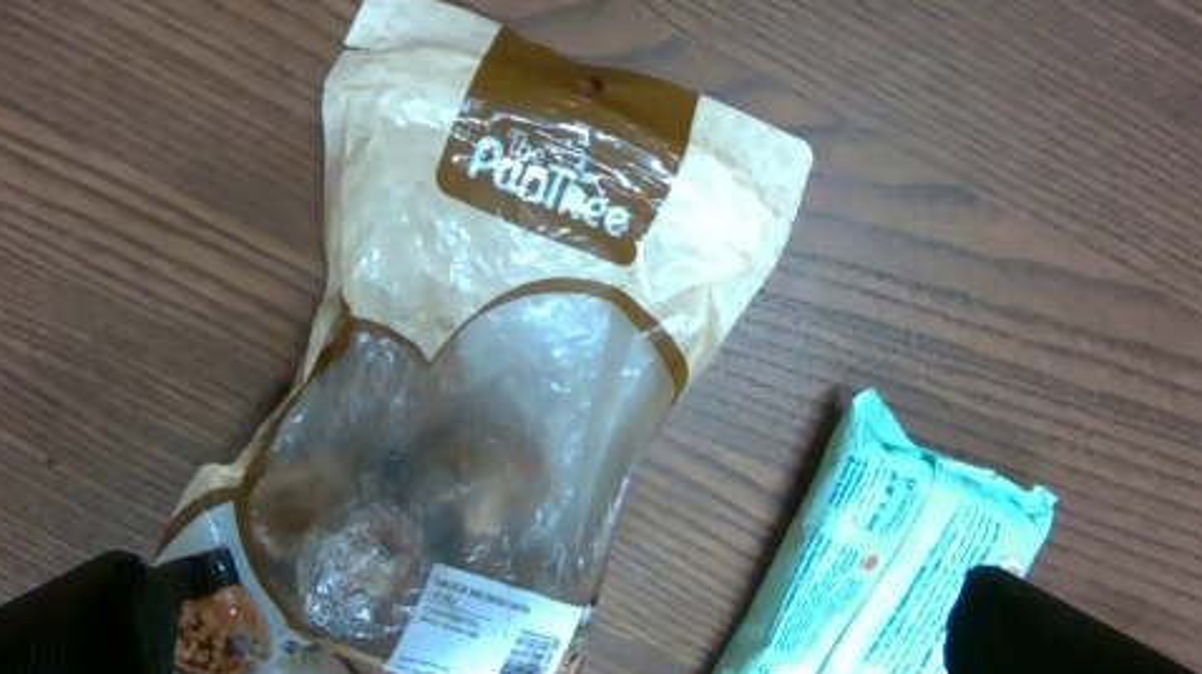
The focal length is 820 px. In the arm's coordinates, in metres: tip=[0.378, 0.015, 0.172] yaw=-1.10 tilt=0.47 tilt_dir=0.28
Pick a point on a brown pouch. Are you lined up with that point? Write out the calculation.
Brown pouch: pixel (501, 363)
Going straight down, the gripper lands at: (503, 430)
Gap right in the picture ≈ -0.001 m
Gap up in the picture ≈ 0.020 m
Picture right, in the arm's axes = (cos(yaw), sin(yaw)) = (cos(-1.10), sin(-1.10)) = (0.454, -0.891)
Picture up, in the arm's axes = (-sin(yaw), cos(yaw)) = (0.891, 0.454)
Move = gap right × picture right + gap up × picture up = -0.001 × (0.454, -0.891) + 0.020 × (0.891, 0.454) = (0.017, 0.010) m
Target = tip + move = (0.378, 0.015) + (0.017, 0.010) = (0.395, 0.025) m
Distance to move = √(0.017² + 0.010²) = 0.01972 m
Lined up (within 0.02 m)? 0.01972 < 0.02, so yes
